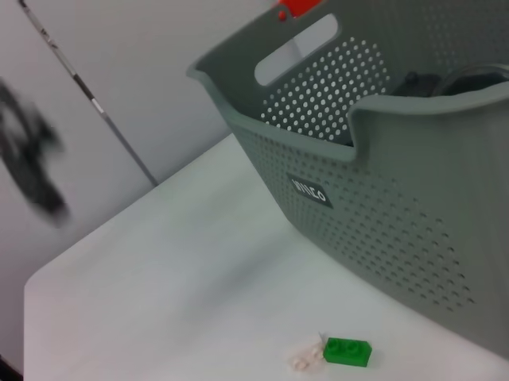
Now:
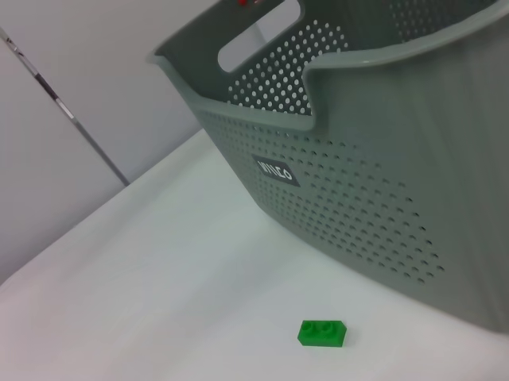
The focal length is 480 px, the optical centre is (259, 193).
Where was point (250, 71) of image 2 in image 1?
[285, 86]
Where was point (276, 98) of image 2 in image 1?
[309, 112]
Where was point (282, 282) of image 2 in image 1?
[308, 297]
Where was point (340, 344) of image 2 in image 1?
[365, 365]
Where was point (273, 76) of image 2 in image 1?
[308, 91]
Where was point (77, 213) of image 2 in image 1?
[107, 211]
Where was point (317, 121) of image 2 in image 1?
[359, 154]
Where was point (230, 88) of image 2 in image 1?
[264, 102]
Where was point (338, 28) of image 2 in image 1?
[374, 45]
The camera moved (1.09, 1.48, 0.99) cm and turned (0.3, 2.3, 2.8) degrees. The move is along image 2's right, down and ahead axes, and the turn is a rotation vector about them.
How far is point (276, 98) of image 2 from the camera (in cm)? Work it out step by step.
Match in image 1: (309, 112)
Lens distortion: small
With the camera's turn undone = (309, 112) rotated by (-0.3, -2.3, -2.8) degrees = (286, 113)
Parallax in y = 113 - 98 = 15 px
Pixels from centre = 113 - 193 = -80 px
Depth = (focal length × move down - pixels from centre × move ahead) / parallax = (480 × 1.48 - (-80) × 0.99) / 15 = (710.4 - (-79.2)) / 15 = 789.6 / 15 = 52.6 cm
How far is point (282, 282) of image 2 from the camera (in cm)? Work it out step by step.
Match in image 1: (308, 297)
Lens distortion: small
With the camera's turn undone = (308, 297) rotated by (-0.3, -2.3, -2.8) degrees = (294, 297)
Parallax in y = 297 - 282 = 15 px
Pixels from centre = 297 - 193 = 104 px
Depth = (focal length × move down - pixels from centre × move ahead) / parallax = (480 × 1.48 - 104 × 0.99) / 15 = (710.4 - 102.96) / 15 = 607.44 / 15 = 40.5 cm
